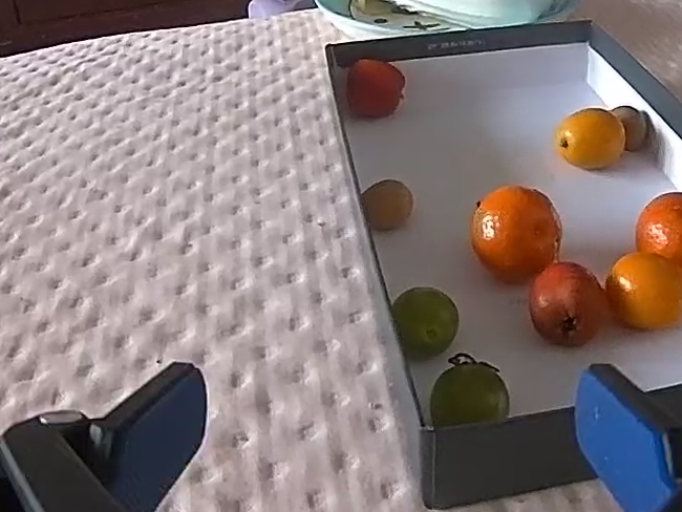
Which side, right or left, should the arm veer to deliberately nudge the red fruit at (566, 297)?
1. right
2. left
1
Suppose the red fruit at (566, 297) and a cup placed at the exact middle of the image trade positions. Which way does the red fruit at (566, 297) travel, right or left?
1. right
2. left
2
